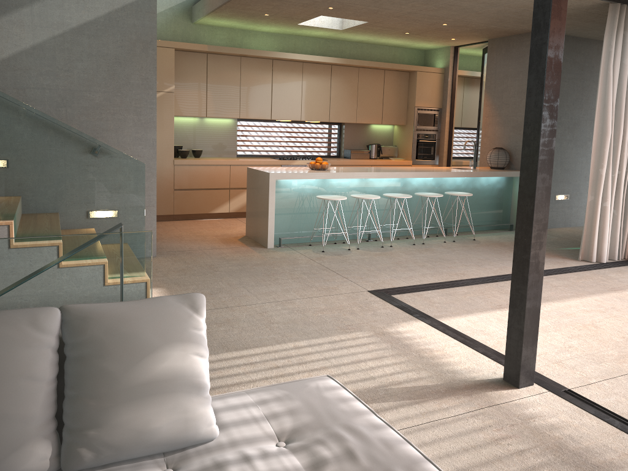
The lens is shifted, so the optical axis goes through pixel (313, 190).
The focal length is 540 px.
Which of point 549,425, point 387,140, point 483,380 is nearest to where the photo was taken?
point 549,425

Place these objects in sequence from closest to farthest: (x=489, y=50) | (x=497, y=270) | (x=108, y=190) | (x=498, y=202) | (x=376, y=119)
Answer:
(x=108, y=190), (x=497, y=270), (x=498, y=202), (x=489, y=50), (x=376, y=119)

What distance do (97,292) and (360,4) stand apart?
5280mm

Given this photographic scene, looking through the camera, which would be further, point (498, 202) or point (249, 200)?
point (498, 202)

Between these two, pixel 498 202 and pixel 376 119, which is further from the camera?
pixel 376 119

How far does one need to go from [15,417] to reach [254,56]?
729 cm

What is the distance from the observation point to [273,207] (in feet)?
20.9

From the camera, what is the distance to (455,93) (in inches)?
384

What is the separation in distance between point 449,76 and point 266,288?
6.27 m

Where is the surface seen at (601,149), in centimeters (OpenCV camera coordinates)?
(328, -46, 619)

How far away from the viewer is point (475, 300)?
4794 mm

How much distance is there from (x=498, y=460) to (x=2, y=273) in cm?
227

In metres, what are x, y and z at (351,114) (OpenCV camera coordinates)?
(0.64, -1.30, 9.28)

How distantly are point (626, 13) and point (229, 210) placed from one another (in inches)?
228

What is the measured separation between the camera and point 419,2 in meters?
6.40

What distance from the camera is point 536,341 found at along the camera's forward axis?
3.15 metres

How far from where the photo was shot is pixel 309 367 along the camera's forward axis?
331 cm

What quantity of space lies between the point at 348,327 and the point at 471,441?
4.91 feet

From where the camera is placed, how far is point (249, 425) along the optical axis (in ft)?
6.39

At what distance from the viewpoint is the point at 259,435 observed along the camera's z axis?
190 centimetres

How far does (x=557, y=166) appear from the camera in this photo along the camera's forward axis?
8.39m

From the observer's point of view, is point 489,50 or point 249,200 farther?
point 489,50

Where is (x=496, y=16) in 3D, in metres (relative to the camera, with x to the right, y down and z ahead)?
(2.35, -2.24, 6.99)
